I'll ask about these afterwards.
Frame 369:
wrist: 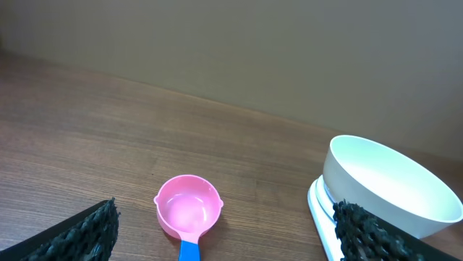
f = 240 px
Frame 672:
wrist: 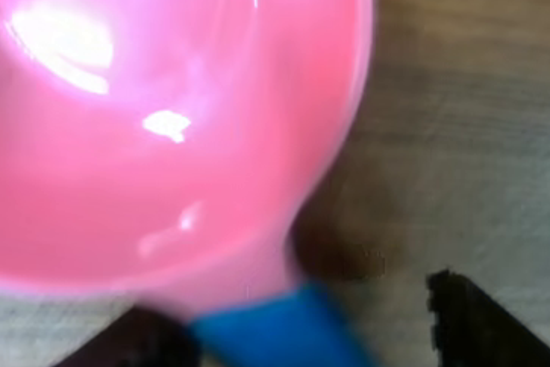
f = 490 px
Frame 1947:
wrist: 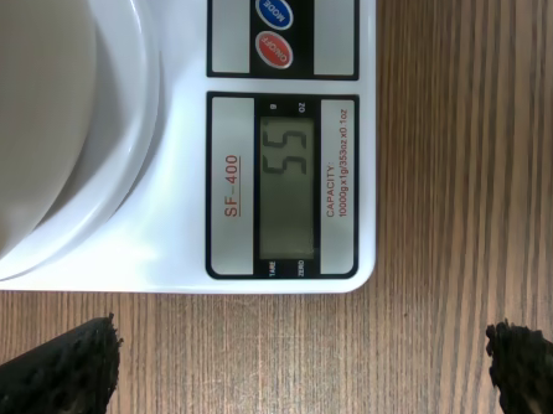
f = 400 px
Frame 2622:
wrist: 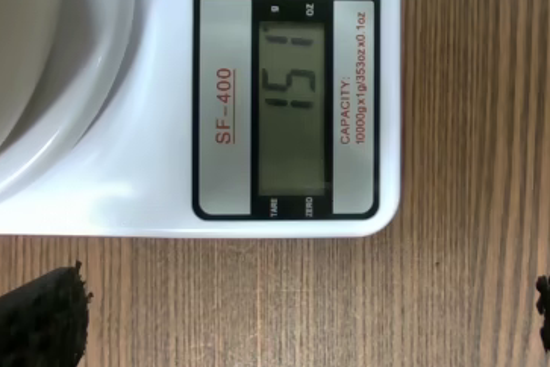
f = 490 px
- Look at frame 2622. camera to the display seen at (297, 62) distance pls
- Its depth is about 14.7 cm.
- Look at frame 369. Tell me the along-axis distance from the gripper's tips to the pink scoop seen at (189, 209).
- Looks like 15.1 cm.
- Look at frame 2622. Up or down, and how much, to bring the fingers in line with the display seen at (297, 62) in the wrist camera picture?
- It's 2.4 cm up.
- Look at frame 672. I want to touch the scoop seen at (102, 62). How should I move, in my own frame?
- 3.8 cm to the left, 4.4 cm up and 1.0 cm forward to reach the scoop seen at (102, 62).
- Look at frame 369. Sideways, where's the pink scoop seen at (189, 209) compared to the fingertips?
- Around 5.3 cm to the left.
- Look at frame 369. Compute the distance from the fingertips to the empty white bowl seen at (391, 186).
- 37.4 cm from the fingertips.
